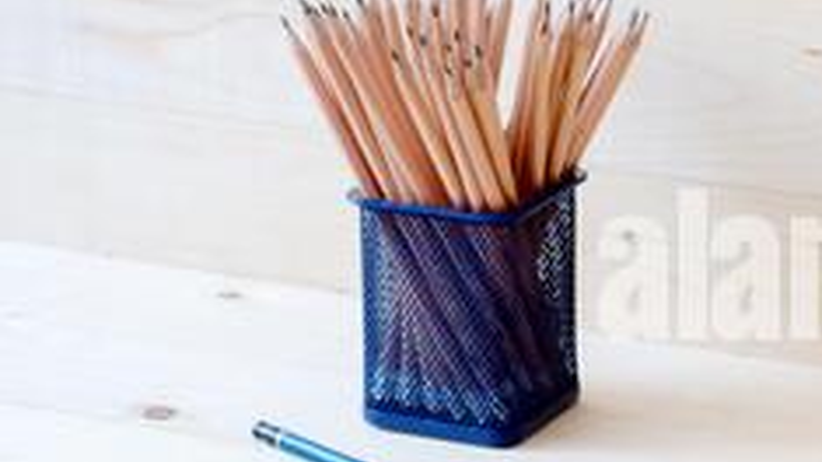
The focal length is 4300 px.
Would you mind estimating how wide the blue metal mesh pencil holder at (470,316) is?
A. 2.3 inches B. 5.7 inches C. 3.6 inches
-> C
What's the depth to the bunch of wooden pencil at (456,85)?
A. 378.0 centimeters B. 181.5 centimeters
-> B
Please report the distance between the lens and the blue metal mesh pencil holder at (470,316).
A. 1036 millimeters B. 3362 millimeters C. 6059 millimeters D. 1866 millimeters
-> D
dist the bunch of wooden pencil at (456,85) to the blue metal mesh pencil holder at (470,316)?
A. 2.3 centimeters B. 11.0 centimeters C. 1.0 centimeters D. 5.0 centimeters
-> B
